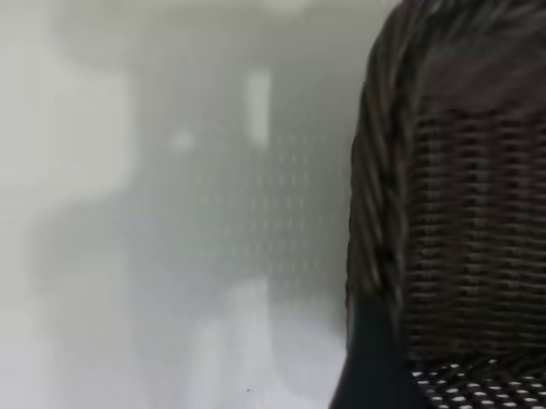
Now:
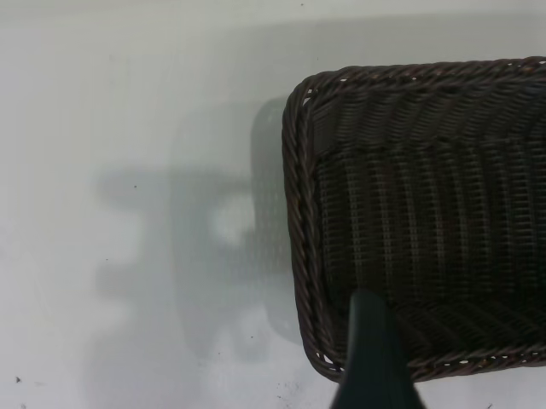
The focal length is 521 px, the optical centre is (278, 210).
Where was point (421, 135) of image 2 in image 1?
out of view
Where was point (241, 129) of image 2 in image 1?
[259, 49]
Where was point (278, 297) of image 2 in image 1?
[294, 330]
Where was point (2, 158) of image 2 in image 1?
out of view
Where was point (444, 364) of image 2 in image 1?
out of view
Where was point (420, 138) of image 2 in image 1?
out of view
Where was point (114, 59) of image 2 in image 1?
out of view
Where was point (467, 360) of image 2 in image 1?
out of view
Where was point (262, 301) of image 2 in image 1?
[268, 335]
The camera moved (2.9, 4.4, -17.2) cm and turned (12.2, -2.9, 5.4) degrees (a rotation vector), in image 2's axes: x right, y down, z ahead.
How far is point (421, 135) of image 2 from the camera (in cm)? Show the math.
In image 1: out of view, so can't triangulate
Depth by eye ≈ 41.7 cm
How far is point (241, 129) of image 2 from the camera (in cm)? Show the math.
In image 1: (259, 49)
Lens distortion: small
With the camera's turn undone = (259, 49) rotated by (-12.2, 2.9, -5.4) degrees = (276, 166)
Disparity in y = 166 - 129 = 37 px
Pixels from centre = 166 - 210 = -44 px
Depth = (focal length · move down - pixels from centre · move ahead) / disparity = (521 · 4.4 - (-44) · (-17.2)) / 37 = (2292.4 - 756.8) / 37 = 1535.6 / 37 = 41.5 cm
